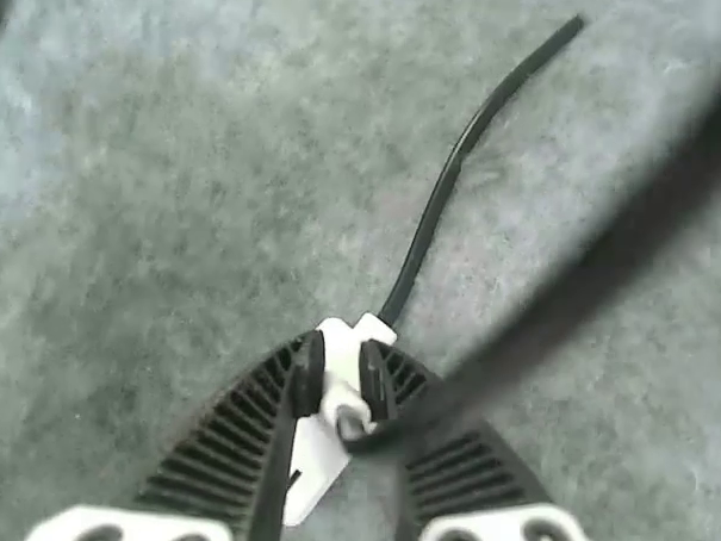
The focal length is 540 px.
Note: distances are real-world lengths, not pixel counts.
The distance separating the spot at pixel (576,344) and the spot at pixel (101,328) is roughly 14.0 cm.
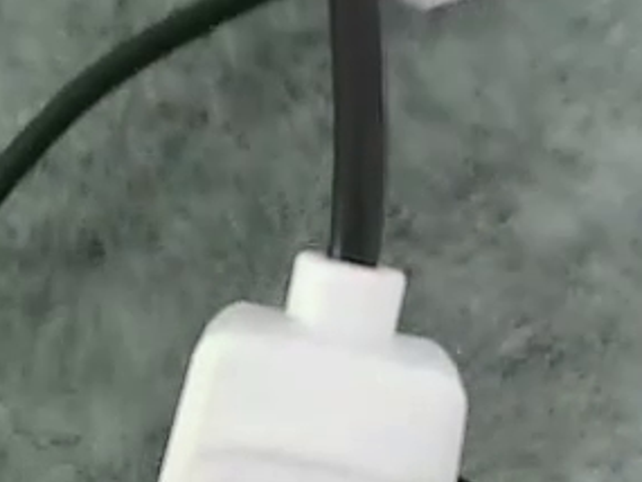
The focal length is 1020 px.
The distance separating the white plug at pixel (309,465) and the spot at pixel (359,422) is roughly 0.7 cm.
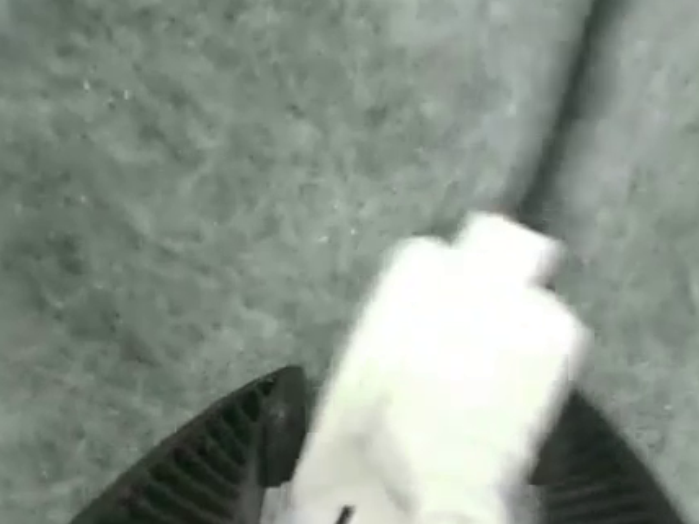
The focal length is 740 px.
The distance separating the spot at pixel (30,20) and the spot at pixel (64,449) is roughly 7.4 cm.
